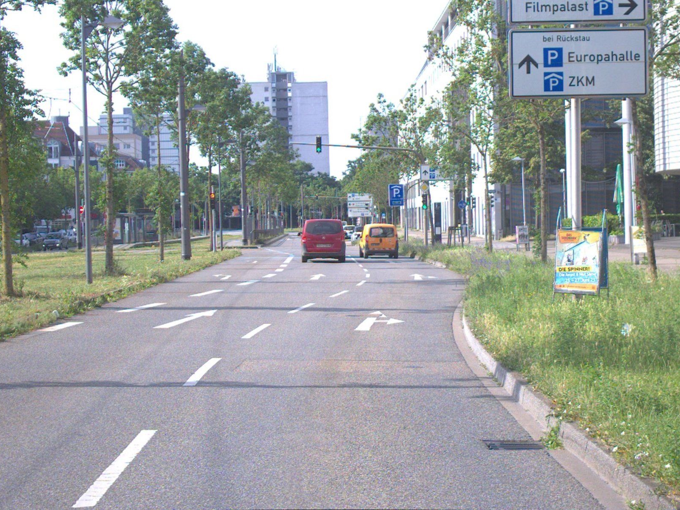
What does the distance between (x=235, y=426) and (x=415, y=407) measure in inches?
74.8

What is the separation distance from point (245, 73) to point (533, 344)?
52215mm

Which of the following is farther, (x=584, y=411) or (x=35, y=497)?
(x=584, y=411)

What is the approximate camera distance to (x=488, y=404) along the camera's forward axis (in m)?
12.6

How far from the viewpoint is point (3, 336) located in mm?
18934

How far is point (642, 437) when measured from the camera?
29.5 feet

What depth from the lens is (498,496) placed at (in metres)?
8.31

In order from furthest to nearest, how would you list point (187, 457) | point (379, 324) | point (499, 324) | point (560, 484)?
point (379, 324)
point (499, 324)
point (187, 457)
point (560, 484)

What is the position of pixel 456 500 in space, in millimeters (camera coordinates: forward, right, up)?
(8236, 658, -1375)

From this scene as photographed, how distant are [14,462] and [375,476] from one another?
92.5 inches

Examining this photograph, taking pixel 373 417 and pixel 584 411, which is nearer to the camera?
pixel 584 411

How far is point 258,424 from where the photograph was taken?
36.7 feet

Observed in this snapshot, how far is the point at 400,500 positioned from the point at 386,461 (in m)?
1.42

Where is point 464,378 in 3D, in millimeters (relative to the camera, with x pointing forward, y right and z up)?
(14618, 1246, -1225)

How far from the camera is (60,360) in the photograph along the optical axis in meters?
16.3

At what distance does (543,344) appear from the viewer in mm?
15036

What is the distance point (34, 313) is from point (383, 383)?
9211 mm

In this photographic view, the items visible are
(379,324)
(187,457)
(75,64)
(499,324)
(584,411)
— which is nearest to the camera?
(187,457)

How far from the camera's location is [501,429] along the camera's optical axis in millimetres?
11028

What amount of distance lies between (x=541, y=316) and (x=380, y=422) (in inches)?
309

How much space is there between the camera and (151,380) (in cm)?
1421

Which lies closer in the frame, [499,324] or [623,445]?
[623,445]

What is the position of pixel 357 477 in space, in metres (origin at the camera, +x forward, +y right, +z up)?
(8.91, 0.11, -1.35)
